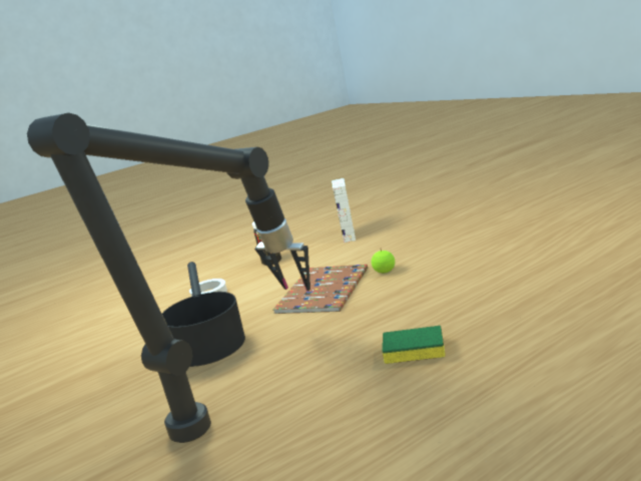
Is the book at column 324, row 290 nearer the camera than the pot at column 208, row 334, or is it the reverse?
That would be the pot.
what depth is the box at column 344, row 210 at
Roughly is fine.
About 1807 millimetres.
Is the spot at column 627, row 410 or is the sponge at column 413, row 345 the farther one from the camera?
The sponge at column 413, row 345, by depth.
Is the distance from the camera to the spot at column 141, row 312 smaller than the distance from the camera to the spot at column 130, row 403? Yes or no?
yes
